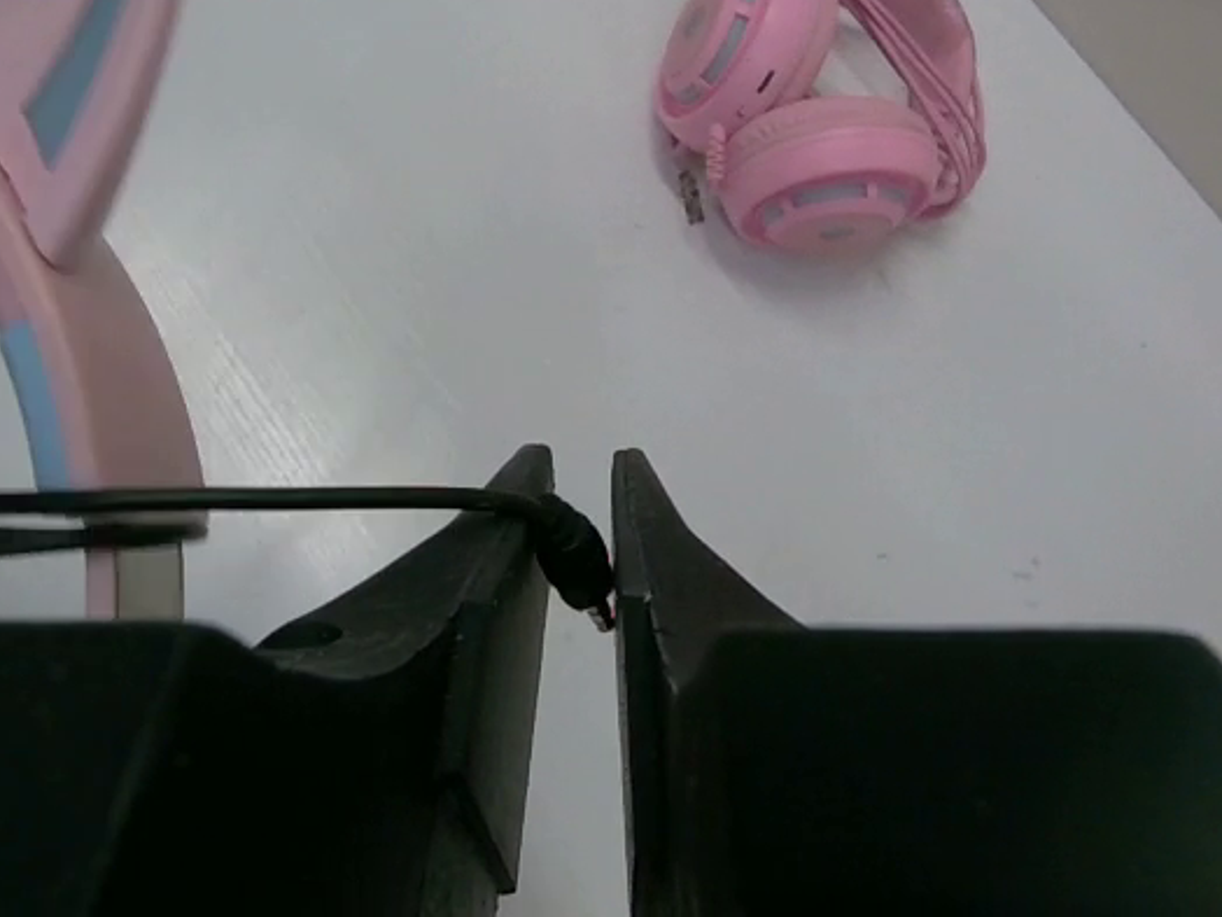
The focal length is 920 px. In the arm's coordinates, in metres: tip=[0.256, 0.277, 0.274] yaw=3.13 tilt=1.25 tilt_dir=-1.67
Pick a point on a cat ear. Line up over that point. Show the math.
Cat ear: at (24, 1)
Going straight down, the gripper lands at: (446, 611)
Gap right in the picture ≈ -0.080 m
Gap up in the picture ≈ 0.043 m
Picture right, in the arm's axes = (cos(yaw), sin(yaw)) = (cos(3.13), sin(3.13)) = (-1.000, 0.012)
Picture up, in the arm's axes = (-sin(yaw), cos(yaw)) = (-0.012, -1.000)
Move = gap right · picture right + gap up · picture up = -0.080 · (-1.000, 0.012) + 0.043 · (-0.012, -1.000) = (0.079, -0.044) m
Goal = tip + move = (0.256, 0.277) + (0.079, -0.044) = (0.335, 0.233) m
Distance to move = √(0.079² + (-0.044)²) = 0.090 m
Already lined up (within 0.02 m)? 0.090 ≥ 0.02, so no
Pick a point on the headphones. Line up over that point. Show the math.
Headphones: at (817, 176)
Going straight down, the gripper lands at: (446, 611)
Gap right in the picture ≈ 0.141 m
Gap up in the picture ≈ 0.180 m
Picture right, in the arm's axes = (cos(yaw), sin(yaw)) = (cos(3.13), sin(3.13)) = (-1.000, 0.012)
Picture up, in the arm's axes = (-sin(yaw), cos(yaw)) = (-0.012, -1.000)
Move = gap right · picture right + gap up · picture up = 0.141 · (-1.000, 0.012) + 0.180 · (-0.012, -1.000) = (-0.143, -0.178) m
Goal = tip + move = (0.256, 0.277) + (-0.143, -0.178) = (0.113, 0.099) m
Distance to move = √((-0.143)² + (-0.178)²) = 0.228 m
Already lined up (within 0.02 m)? 0.228 ≥ 0.02, so no
